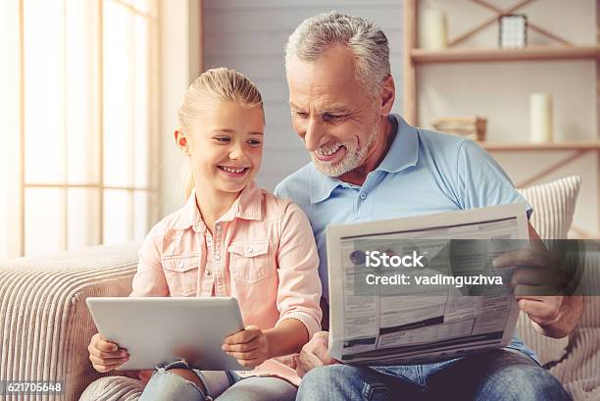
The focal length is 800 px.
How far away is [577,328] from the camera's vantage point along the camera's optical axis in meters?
2.01

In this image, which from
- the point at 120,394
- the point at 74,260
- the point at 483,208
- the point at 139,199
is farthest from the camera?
the point at 139,199

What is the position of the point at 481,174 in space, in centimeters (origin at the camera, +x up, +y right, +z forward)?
(5, 37, 165)

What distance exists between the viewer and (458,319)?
131cm

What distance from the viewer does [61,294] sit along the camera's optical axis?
1518 millimetres

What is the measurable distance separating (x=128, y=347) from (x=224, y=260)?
0.27m

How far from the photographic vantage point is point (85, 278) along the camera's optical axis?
5.27ft

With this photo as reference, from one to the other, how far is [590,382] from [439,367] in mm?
554

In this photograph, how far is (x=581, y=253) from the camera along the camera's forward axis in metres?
1.95

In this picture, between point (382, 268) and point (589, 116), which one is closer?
point (382, 268)

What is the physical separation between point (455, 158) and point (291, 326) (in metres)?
0.52

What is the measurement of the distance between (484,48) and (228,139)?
2.42 m

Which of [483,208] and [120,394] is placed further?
[120,394]

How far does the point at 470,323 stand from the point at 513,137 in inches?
107

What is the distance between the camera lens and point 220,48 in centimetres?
418

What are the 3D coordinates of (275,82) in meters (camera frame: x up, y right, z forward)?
(0.60, -0.12, 4.12)

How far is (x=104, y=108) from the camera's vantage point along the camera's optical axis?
10.7 ft

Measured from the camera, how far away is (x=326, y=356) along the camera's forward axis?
4.80 ft

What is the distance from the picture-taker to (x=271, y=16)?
13.6 feet

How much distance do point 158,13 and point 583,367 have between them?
110 inches

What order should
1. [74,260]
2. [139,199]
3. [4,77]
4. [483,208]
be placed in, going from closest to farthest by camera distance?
[483,208], [74,260], [4,77], [139,199]

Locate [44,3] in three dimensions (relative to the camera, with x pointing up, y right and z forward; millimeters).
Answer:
(667, -865, 2725)

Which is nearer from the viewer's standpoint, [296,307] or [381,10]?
[296,307]
